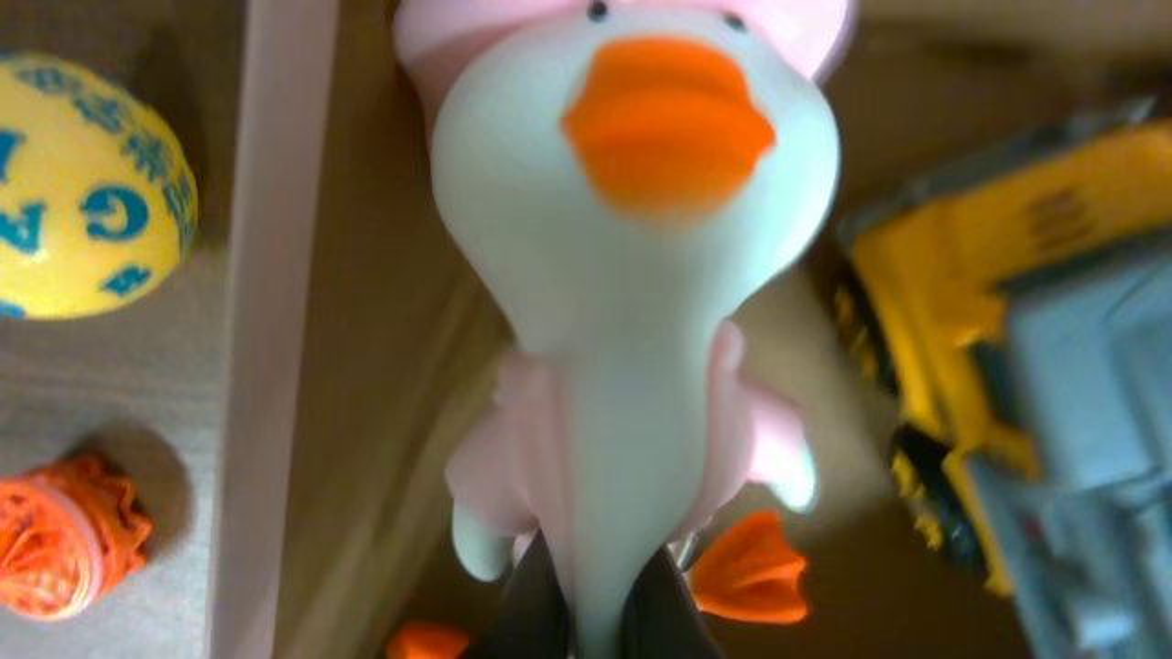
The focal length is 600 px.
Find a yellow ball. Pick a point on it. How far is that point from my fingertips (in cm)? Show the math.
Where the fingertips would meet: at (579, 545), depth ≈ 9.5 cm
Yellow ball: at (99, 202), depth ≈ 14.2 cm
Ahead = object depth - fingertip depth = 14.2 - 9.5 = 4.7 cm
Right of the fingertips ≈ -11.6 cm
Down from the fingertips ≈ -6.5 cm
Distance = √(ahead² + right² + down²) = √(4.7² + (-11.6)² + (-6.5)²) = 14.1 cm
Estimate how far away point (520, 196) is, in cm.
10.1
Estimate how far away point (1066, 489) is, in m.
0.088
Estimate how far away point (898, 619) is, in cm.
16.2
